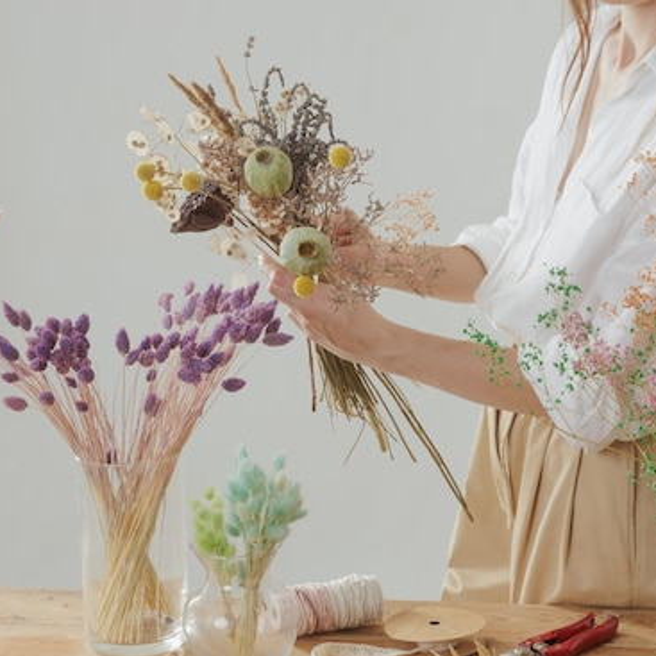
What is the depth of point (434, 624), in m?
1.946
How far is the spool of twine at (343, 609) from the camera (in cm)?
198.1
